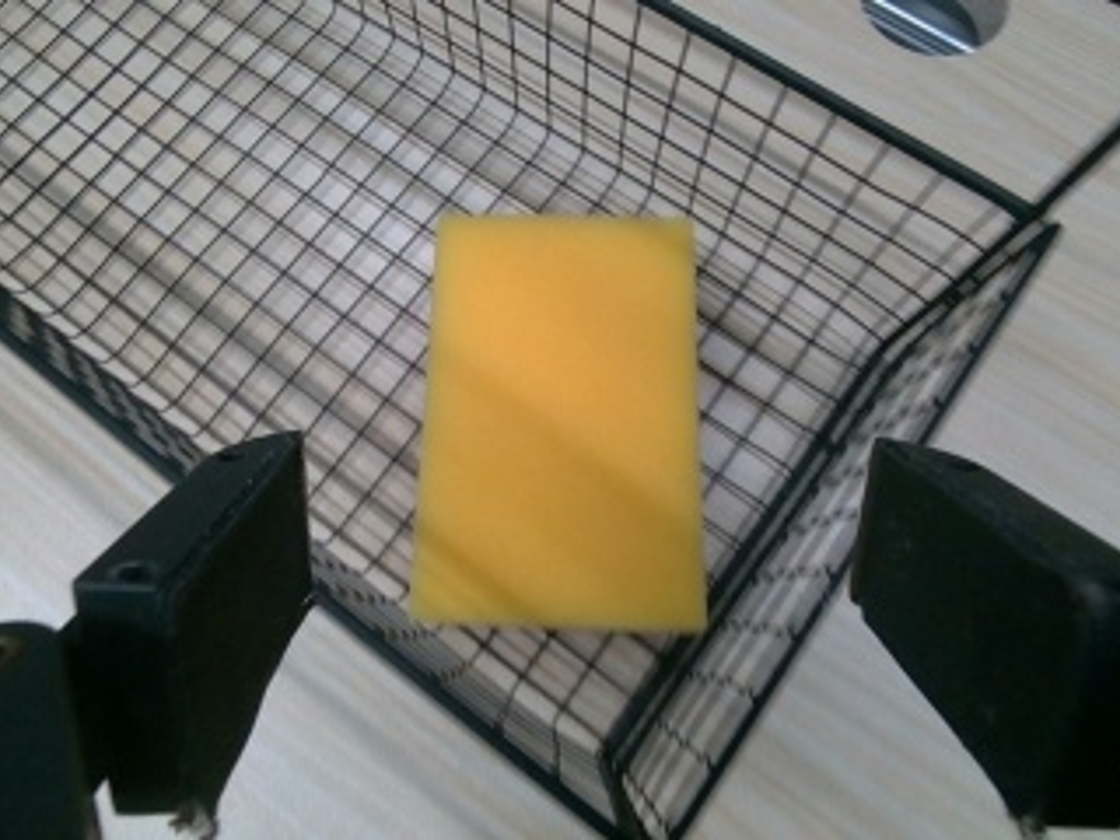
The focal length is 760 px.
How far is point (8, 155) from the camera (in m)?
0.257
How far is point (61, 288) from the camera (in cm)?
24.2
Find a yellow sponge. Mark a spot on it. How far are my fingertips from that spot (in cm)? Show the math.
Where the fingertips would meet: at (565, 478), depth ≈ 11.2 cm
Yellow sponge: at (561, 421), depth ≈ 18.5 cm
Ahead = object depth - fingertip depth = 18.5 - 11.2 = 7.3 cm
Right of the fingertips ≈ 0.5 cm
Down from the fingertips ≈ -0.8 cm
Straight-line distance = √(ahead² + right² + down²) = √(7.3² + 0.5² + (-0.8)²) = 7.4 cm
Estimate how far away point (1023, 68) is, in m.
0.246
